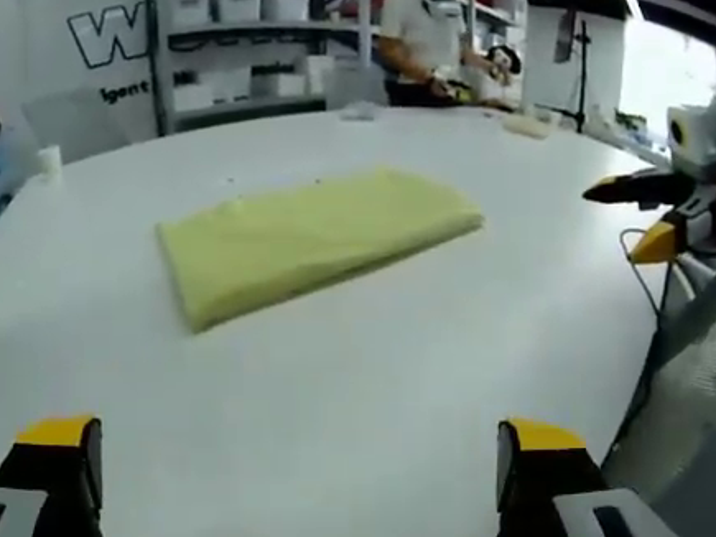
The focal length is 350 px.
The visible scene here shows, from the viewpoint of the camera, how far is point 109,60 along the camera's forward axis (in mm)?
1674

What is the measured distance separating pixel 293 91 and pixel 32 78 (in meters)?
1.97

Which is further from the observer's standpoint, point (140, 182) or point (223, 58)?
point (223, 58)

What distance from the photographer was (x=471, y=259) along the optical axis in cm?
35.7

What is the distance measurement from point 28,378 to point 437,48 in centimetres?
175.8

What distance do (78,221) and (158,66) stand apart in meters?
2.30

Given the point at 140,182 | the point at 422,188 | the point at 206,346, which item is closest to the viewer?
the point at 206,346

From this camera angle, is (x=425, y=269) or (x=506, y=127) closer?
(x=425, y=269)

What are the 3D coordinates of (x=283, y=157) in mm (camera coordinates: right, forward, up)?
(-143, 659, 221)

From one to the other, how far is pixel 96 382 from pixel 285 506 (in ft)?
0.53

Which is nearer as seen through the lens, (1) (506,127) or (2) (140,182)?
(2) (140,182)

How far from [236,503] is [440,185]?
447 mm

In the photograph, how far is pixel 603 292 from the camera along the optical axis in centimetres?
31.9

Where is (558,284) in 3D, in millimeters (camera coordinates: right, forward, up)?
(215, 327, -16)

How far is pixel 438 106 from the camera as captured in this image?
1.59 m

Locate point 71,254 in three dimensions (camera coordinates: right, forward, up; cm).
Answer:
(-34.8, 32.3, 1.8)

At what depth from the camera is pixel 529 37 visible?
165.94 inches

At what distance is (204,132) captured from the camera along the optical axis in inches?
35.95

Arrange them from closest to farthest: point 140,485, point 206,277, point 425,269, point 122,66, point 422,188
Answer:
point 140,485, point 206,277, point 425,269, point 422,188, point 122,66

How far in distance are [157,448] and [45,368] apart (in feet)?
0.44

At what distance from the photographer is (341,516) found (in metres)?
0.14

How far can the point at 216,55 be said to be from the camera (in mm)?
2192

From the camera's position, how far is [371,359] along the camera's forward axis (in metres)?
0.24
